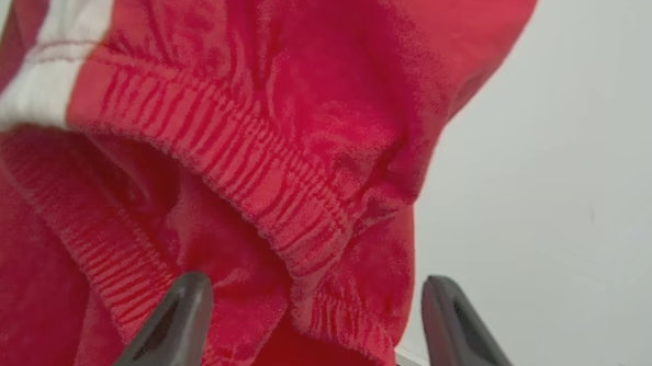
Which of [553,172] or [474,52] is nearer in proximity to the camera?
[474,52]

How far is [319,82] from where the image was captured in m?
0.112

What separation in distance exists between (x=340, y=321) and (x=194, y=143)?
5.8 centimetres

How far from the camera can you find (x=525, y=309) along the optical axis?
27.45 inches

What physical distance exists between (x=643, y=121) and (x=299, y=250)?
1.870ft

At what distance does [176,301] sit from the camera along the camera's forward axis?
9.3 cm

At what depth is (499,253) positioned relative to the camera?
707 mm

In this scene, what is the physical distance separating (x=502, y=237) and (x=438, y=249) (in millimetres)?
104

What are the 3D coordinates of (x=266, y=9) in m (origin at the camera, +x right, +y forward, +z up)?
(-0.012, 0.111, 0.034)

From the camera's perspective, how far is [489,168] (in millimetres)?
694

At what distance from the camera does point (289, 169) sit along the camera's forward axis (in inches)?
4.02

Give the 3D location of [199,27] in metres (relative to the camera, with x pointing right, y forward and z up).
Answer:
(-0.024, 0.105, 0.029)

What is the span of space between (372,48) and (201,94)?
0.035 m

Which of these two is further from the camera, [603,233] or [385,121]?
[603,233]

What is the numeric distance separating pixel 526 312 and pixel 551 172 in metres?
0.193

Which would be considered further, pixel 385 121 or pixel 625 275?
pixel 625 275

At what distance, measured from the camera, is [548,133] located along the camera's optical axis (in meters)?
0.631

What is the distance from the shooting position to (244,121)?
102 millimetres

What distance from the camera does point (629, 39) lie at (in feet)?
1.829

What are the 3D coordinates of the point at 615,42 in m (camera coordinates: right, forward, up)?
(0.294, 0.566, 0.143)
